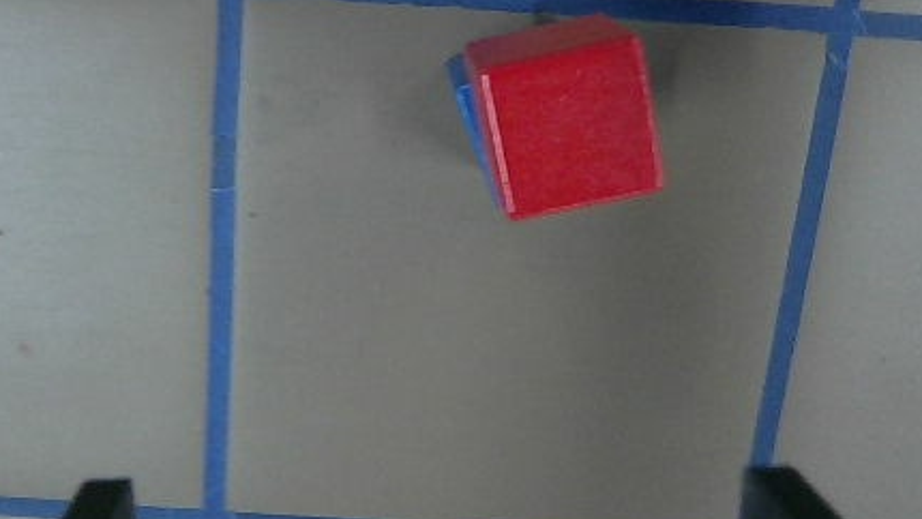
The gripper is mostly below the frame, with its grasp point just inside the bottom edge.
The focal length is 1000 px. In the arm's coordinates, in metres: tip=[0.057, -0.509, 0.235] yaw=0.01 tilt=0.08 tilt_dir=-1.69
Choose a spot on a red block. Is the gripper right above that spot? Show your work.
Red block: at (560, 91)
Spot straight below the gripper: (394, 165)
Offset right in the picture ≈ 0.048 m
Offset up in the picture ≈ 0.043 m
Picture right, in the arm's axes = (cos(yaw), sin(yaw)) = (cos(0.01), sin(0.01)) = (1.000, 0.010)
Picture up, in the arm's axes = (-sin(yaw), cos(yaw)) = (-0.010, 1.000)
Move = offset right · picture right + offset up · picture up = 0.048 · (1.000, 0.010) + 0.043 · (-0.010, 1.000) = (0.048, 0.043) m
New position = tip + move = (0.057, -0.509) + (0.048, 0.043) = (0.105, -0.466) m
Length of the move = √(0.048² + 0.043²) = 0.064 m
Lined up (within 0.02 m)? 0.064 ≥ 0.02, so no
